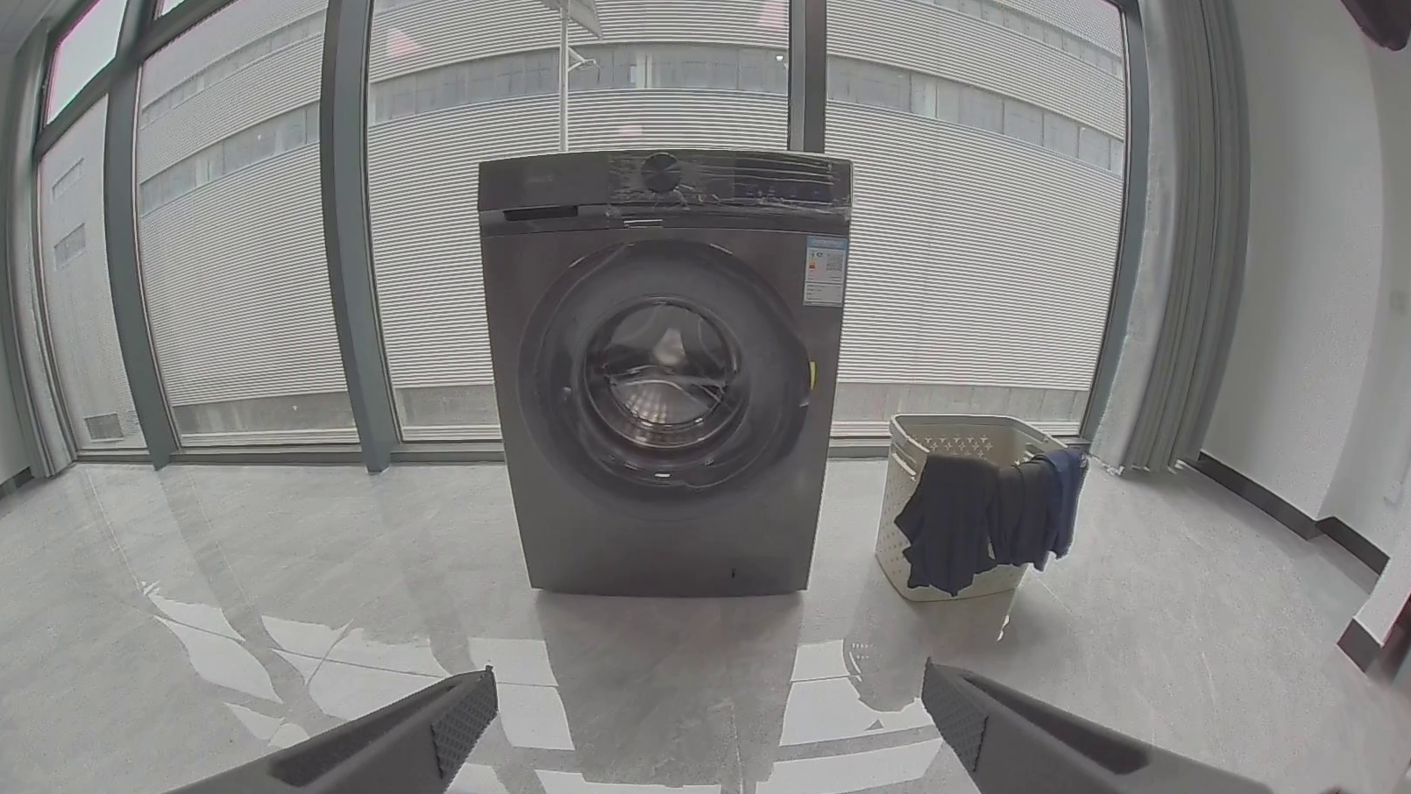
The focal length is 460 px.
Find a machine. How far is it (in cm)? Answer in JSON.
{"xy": [662, 294], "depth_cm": 69.3}
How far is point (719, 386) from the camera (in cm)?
76.6
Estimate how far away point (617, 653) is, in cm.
79.8
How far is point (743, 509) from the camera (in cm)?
84.9
